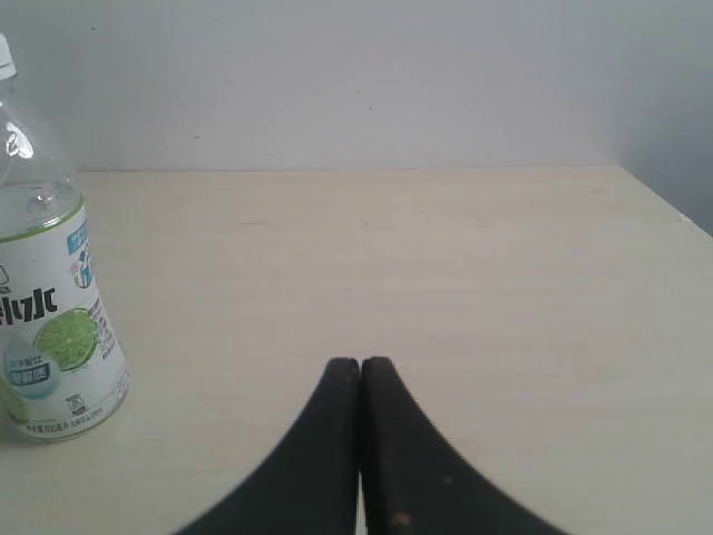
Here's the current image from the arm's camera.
Q1. What's the camera's distance to the spot at 697,460?
A1. 33.5 cm.

Q2. bottle visible? (Y/N)
A2. Y.

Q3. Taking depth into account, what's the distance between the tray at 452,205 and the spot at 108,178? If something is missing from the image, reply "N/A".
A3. N/A

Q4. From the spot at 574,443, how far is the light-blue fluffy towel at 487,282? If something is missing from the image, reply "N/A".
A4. N/A

